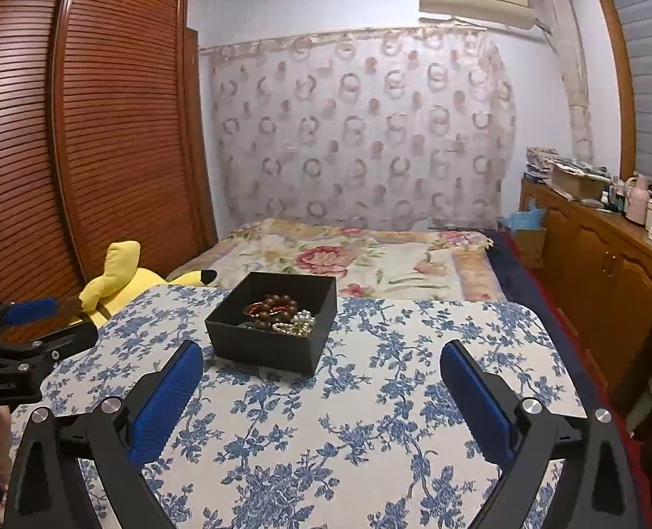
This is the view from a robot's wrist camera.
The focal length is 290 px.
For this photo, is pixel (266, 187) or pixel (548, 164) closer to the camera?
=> Pixel (548, 164)
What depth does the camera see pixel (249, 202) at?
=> 2.32 m
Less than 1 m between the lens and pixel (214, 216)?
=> No
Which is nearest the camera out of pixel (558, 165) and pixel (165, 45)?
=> Pixel (165, 45)
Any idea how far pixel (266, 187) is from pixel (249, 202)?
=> 0.20 m
